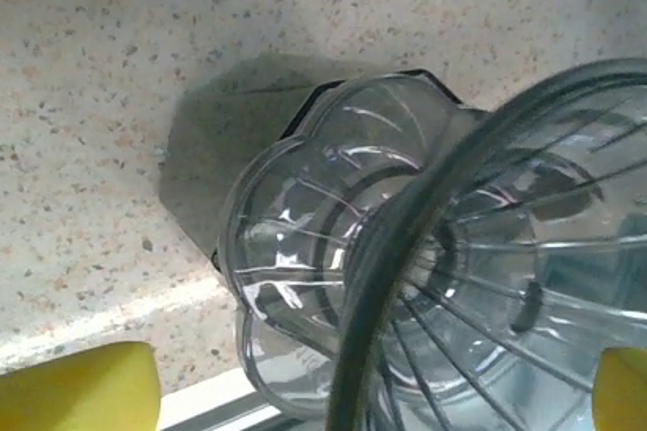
The cup at (279, 280) is located 59 millimetres from the end effector's fingertips.
The along-axis distance from the fingertips to the dripper at (570, 280) works out to 53 millimetres.
For alignment with the dripper at (570, 280), the direction of travel is right.
